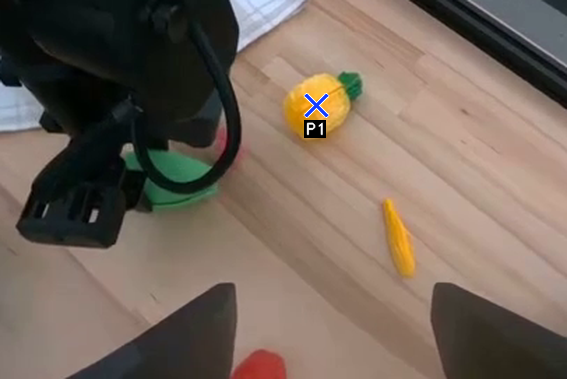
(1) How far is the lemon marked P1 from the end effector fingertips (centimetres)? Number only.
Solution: 28.0
